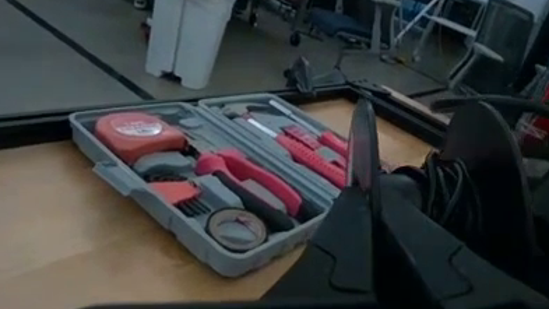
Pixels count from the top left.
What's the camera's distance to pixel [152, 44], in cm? 264.5cm
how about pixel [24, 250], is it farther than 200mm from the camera yes
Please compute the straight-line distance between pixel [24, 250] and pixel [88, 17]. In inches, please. 129.9in
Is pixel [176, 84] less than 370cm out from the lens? yes
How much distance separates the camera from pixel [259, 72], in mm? 3248mm
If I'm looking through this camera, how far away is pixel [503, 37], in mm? 3055mm
